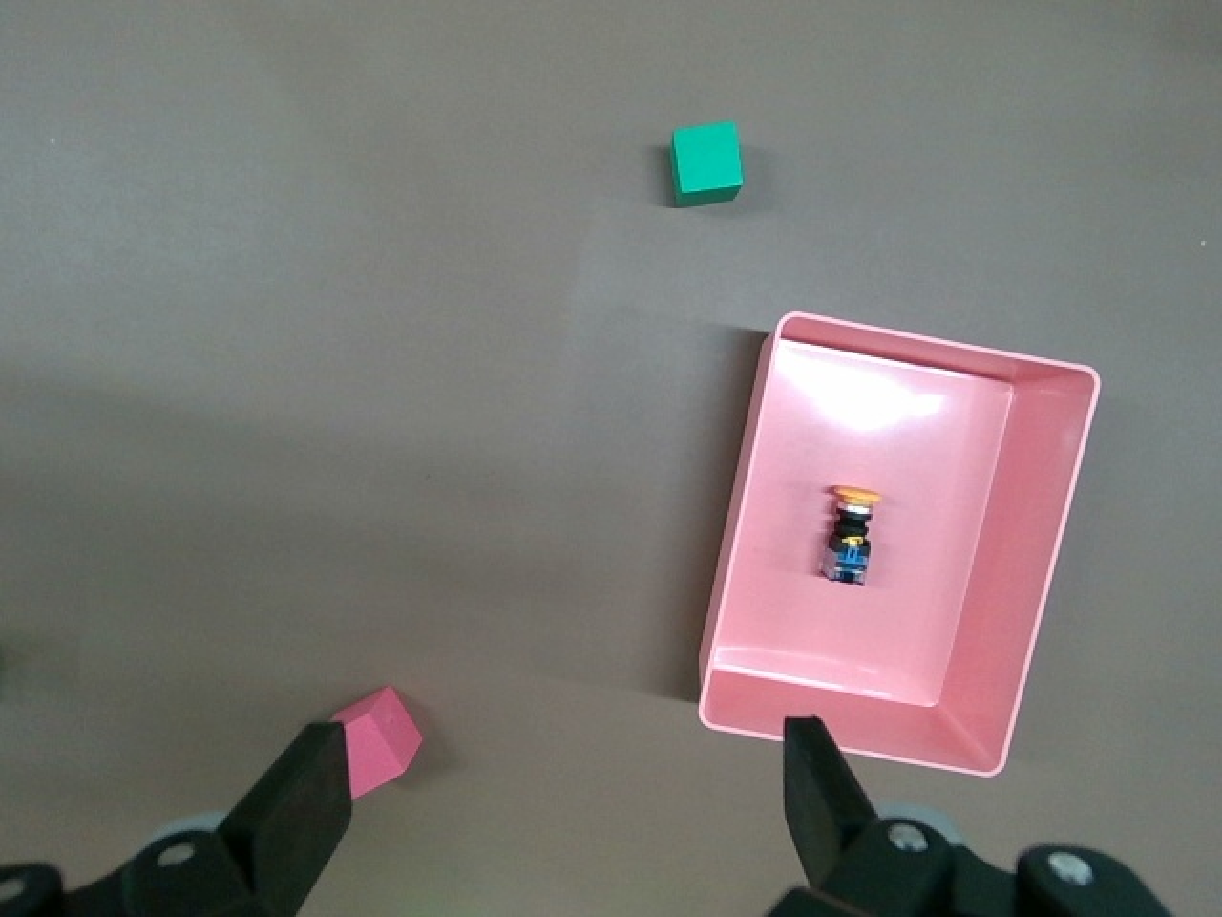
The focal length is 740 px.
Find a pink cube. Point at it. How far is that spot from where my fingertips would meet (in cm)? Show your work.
Where the fingertips would meet: pixel (567, 730), depth ≈ 16.4 cm
Pink cube: pixel (379, 730), depth ≈ 60.6 cm
Forward = object depth - fingertip depth = 60.6 - 16.4 = 44.2 cm
Right of the fingertips ≈ -18.4 cm
Down from the fingertips ≈ 16.2 cm
Distance = sqrt(forward^2 + right^2 + down^2) = sqrt(44.2^2 + (-18.4)^2 + 16.2^2) = 50.5 cm
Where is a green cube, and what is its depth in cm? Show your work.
Location: (707, 161)
Edges: (700, 125), (711, 200)
Apparent span = sqrt((711 - 700)^2 + (200 - 125)^2) = 76 px
Real span ≈ 5.7 cm
Depth = focal length * real span / apparent span = 740 * 5.7 / 76 = 55.5 cm
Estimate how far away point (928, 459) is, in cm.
64.3
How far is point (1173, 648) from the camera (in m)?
0.654
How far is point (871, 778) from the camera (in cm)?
67.4
